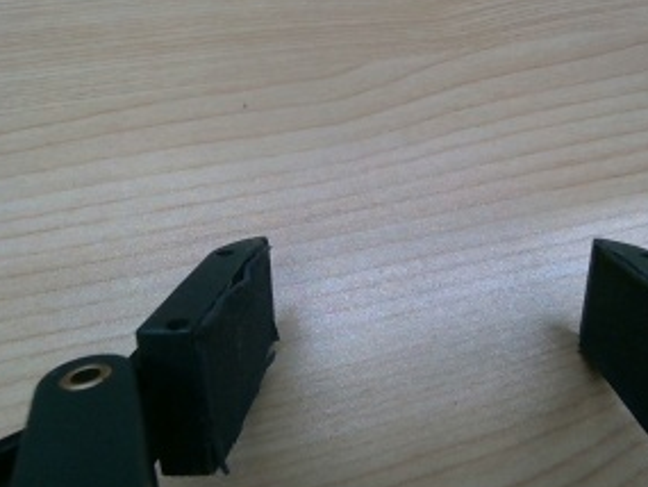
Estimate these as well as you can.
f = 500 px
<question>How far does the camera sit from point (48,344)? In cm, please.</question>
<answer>Seen from the camera, point (48,344) lies at a depth of 11 centimetres.</answer>
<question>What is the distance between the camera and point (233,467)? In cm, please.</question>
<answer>Point (233,467) sits 10 centimetres from the camera.</answer>
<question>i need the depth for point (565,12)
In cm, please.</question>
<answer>The camera sees point (565,12) at a depth of 15 centimetres.</answer>
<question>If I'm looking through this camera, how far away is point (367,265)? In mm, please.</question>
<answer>The estimated depth of point (367,265) from the camera is 115 millimetres.</answer>
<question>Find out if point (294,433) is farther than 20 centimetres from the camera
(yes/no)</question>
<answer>No</answer>
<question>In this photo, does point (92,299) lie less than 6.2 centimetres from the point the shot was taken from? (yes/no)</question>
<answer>No</answer>
